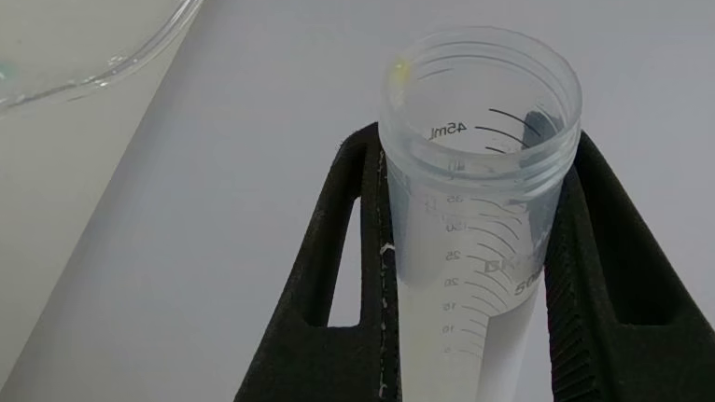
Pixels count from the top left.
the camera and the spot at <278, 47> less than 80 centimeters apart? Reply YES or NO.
YES.

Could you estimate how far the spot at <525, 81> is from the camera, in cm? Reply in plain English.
Approximately 15.8 centimeters.

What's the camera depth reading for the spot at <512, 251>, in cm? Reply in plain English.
It's roughly 14.2 centimeters from the lens.

